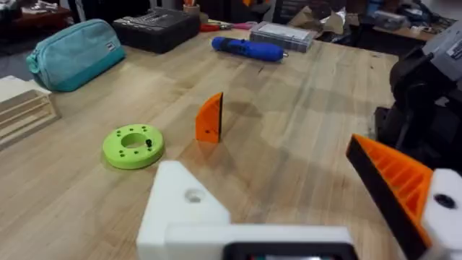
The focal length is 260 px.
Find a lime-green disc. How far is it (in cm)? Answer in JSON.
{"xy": [133, 143], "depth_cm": 42.0}
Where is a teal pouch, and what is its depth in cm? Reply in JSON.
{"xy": [73, 56], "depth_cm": 54.0}
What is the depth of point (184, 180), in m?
0.162
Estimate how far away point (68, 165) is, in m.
0.381
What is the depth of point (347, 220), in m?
0.337
